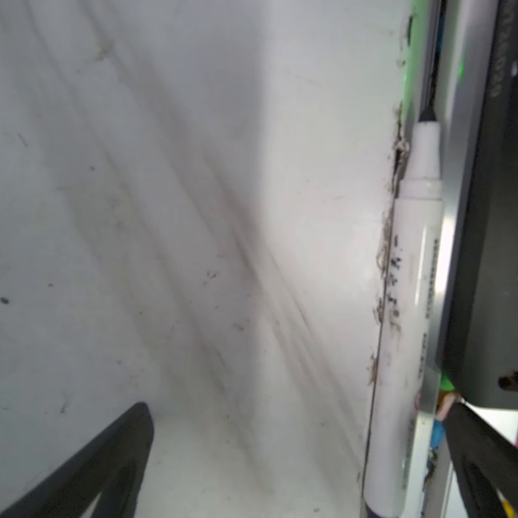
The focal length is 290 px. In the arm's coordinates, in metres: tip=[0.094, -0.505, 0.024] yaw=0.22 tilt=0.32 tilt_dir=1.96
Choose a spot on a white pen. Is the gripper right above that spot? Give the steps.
White pen: pixel (418, 206)
Spot straight below the gripper: (300, 412)
Error right in the picture ≈ 0.033 m
Error up in the picture ≈ 0.064 m
Picture right, in the arm's axes = (cos(yaw), sin(yaw)) = (cos(0.22), sin(0.22)) = (0.976, 0.218)
Picture up, in the arm's axes = (-sin(yaw), cos(yaw)) = (-0.218, 0.976)
Move = error right × picture right + error up × picture up = 0.033 × (0.976, 0.218) + 0.064 × (-0.218, 0.976) = (0.018, 0.070) m
New position = tip + move = (0.094, -0.505) + (0.018, 0.070) = (0.112, -0.435) m
Distance to move = √(0.018² + 0.070²) = 0.072 m
Lined up (within 0.02 m)? 0.072 ≥ 0.02, so no
